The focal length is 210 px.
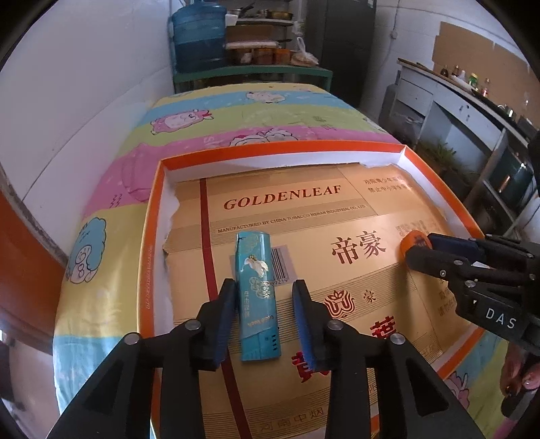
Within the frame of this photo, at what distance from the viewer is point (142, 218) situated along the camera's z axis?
0.540ft

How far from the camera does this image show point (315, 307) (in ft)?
0.307

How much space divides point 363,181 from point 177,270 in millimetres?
199

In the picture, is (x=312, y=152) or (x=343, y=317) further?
(x=312, y=152)

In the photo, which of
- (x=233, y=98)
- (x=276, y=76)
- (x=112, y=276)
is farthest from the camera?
(x=276, y=76)

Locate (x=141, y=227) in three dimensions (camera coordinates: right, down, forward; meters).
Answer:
(-0.108, -0.003, 0.158)

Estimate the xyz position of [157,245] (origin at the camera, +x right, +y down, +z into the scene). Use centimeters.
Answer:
(-7.5, 1.0, 13.0)

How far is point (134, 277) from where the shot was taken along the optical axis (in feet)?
0.422

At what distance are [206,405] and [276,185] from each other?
182 mm

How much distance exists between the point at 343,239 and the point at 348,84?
227.3 centimetres

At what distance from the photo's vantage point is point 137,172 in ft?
0.688

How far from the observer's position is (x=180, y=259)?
0.134 meters

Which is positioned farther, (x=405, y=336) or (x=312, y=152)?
(x=312, y=152)

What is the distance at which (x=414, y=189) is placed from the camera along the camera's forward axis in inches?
8.03

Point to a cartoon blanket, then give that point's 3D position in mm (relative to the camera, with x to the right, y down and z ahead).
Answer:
(111, 189), at (-182, -50, 193)

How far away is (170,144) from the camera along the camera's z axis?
0.826ft

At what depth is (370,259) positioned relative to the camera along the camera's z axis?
14.1 centimetres

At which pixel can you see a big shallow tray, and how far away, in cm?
(152, 209), 13.3 cm

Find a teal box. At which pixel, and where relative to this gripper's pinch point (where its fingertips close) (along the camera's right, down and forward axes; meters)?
(258, 297), offset (-0.004, 0.002, -0.019)

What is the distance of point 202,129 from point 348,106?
35.5cm
